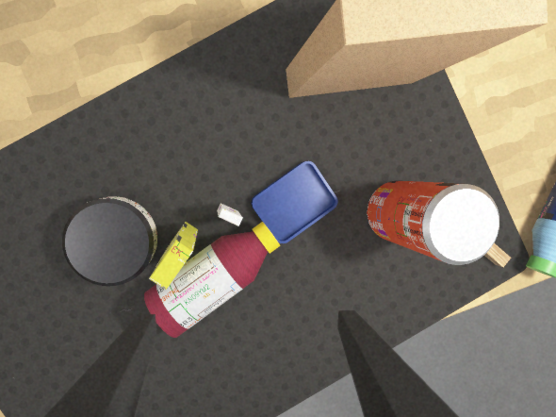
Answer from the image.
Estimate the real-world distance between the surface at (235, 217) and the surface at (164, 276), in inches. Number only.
3.5
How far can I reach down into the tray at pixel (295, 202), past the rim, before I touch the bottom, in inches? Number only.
0.3
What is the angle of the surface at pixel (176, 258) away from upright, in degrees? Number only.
90
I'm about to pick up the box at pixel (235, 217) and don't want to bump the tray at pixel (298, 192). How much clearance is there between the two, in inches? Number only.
0.6
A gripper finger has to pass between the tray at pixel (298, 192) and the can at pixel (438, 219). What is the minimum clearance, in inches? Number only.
1.4
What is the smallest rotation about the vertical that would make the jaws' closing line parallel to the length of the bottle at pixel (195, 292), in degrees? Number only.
35
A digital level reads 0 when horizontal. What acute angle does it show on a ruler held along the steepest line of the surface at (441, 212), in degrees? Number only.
0
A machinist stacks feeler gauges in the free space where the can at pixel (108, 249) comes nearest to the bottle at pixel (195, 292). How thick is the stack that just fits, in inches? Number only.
0.7
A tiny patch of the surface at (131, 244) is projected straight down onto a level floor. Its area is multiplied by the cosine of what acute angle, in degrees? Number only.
0
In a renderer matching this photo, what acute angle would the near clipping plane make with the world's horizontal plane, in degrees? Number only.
11
